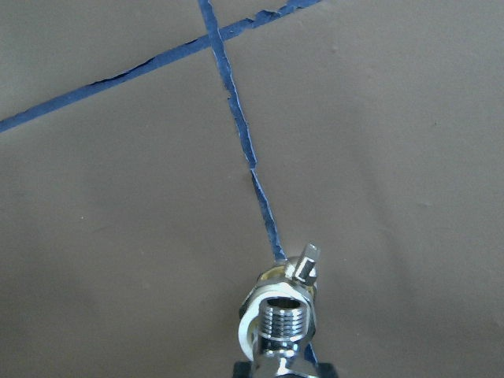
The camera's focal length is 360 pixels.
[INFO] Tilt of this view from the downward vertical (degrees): 13
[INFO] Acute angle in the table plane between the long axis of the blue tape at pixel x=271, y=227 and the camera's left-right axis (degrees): 73
